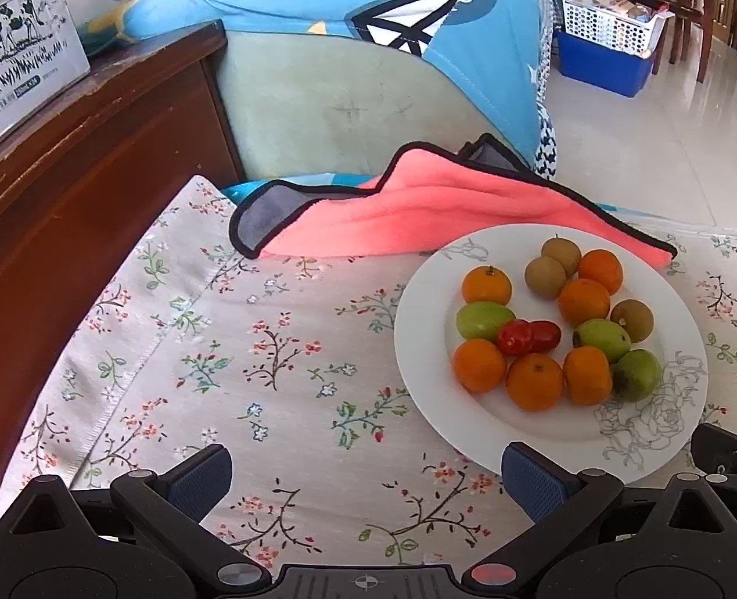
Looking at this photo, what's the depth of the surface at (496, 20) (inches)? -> It's 11.3 in away.
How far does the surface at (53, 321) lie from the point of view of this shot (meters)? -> 0.258 m.
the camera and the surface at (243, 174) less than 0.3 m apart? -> No.
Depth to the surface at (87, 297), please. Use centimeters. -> It's about 28.8 cm away.
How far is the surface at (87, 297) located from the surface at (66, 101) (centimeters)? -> They're about 15.4 cm apart.
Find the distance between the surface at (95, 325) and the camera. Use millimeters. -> Looks like 274 mm.
